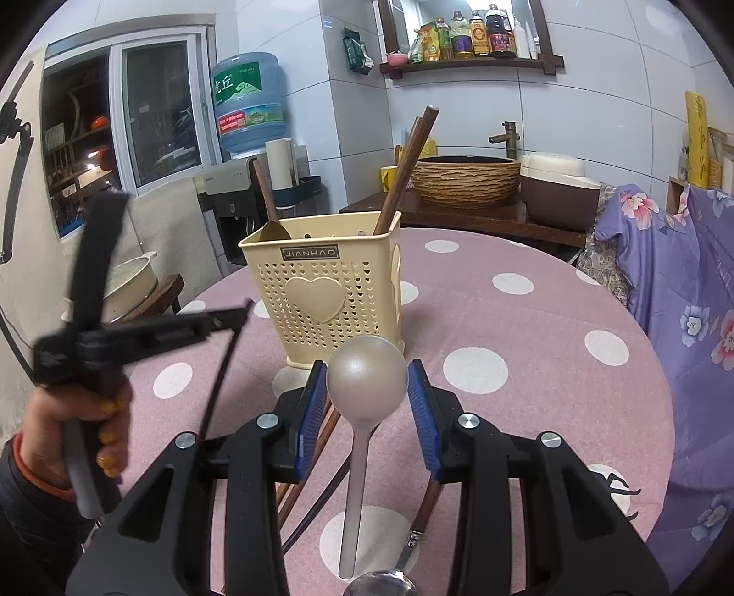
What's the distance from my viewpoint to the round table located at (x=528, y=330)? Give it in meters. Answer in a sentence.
The round table located at (x=528, y=330) appears at a camera distance of 0.312 m.

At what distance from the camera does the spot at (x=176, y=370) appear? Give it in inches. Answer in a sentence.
Along the camera's viewing axis, the spot at (x=176, y=370) is 12.6 in out.

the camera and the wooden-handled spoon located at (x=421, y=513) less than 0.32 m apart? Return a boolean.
true

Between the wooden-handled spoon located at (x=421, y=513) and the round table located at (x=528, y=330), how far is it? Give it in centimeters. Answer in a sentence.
The straight-line distance between the round table located at (x=528, y=330) and the wooden-handled spoon located at (x=421, y=513) is 25.2 cm.

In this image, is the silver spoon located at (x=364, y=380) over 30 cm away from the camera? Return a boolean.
false

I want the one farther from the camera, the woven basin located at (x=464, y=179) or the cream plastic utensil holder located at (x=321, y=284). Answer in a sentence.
In this photo, of the woven basin located at (x=464, y=179) and the cream plastic utensil holder located at (x=321, y=284), the more distant one is the woven basin.

